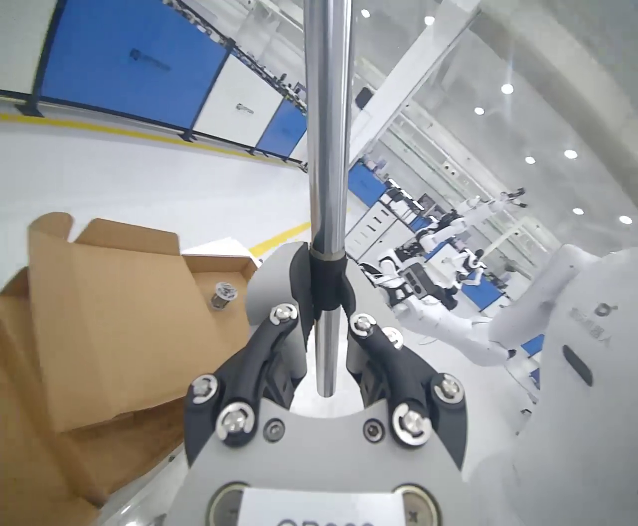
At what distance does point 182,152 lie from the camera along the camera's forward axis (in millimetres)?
2390

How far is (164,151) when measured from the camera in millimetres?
2144

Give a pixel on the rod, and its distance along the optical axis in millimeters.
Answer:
(326, 148), 90 millimeters

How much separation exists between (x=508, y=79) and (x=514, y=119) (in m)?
0.85

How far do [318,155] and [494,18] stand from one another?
477.0 centimetres

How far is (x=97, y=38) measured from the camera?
4.237ft

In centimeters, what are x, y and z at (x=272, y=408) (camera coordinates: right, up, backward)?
(-1.2, -4.3, -7.0)

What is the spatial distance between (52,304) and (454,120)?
19.656 ft

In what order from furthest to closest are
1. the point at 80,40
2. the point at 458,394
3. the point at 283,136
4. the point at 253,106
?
1. the point at 283,136
2. the point at 253,106
3. the point at 80,40
4. the point at 458,394

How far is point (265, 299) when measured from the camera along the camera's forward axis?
102mm

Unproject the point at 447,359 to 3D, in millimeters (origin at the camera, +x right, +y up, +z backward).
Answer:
(1785, -1257, -3098)

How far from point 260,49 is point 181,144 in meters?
2.66

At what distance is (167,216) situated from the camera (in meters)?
1.59

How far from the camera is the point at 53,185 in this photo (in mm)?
1148

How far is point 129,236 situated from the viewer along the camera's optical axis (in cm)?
46.5

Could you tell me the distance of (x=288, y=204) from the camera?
332.9cm

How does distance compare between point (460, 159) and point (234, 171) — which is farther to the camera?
point (460, 159)

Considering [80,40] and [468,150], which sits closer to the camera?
[80,40]
